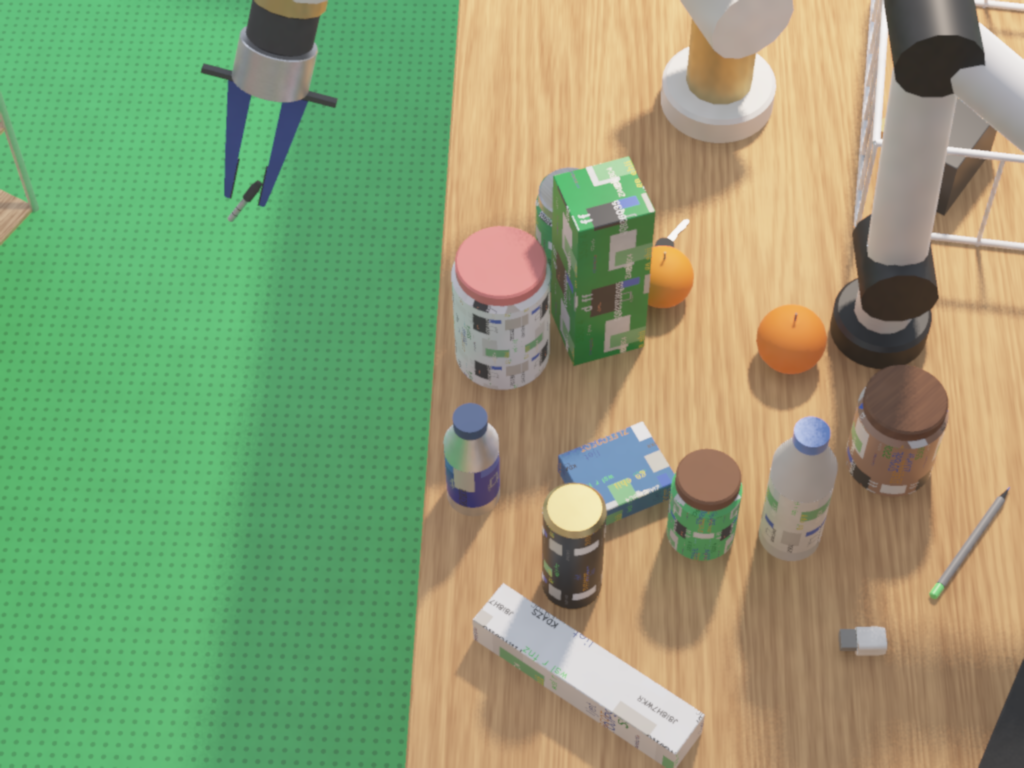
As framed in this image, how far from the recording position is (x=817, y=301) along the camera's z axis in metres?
1.878

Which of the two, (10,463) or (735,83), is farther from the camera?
(10,463)

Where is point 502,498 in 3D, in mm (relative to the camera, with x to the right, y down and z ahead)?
(-9, 104, 1755)

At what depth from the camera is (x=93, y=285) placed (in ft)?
9.194

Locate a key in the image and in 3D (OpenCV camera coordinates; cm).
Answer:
(672, 237), at (16.0, -14.6, 192.1)

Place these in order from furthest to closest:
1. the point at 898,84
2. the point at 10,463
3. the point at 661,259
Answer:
1. the point at 10,463
2. the point at 661,259
3. the point at 898,84

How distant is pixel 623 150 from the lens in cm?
198.8

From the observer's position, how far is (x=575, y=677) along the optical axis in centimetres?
161.3

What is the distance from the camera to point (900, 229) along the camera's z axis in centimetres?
168.6

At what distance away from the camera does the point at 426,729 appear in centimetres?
162.8

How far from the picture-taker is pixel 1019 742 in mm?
1606

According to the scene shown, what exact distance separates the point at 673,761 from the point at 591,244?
1.472 ft

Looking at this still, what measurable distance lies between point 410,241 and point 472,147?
859mm

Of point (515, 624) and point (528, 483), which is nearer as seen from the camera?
point (515, 624)

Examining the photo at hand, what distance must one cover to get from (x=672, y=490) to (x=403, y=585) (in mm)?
919

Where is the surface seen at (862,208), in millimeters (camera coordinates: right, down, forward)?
(344, -172, 1895)

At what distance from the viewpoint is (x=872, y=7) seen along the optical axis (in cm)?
209.1

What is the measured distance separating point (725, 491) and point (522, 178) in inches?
18.78
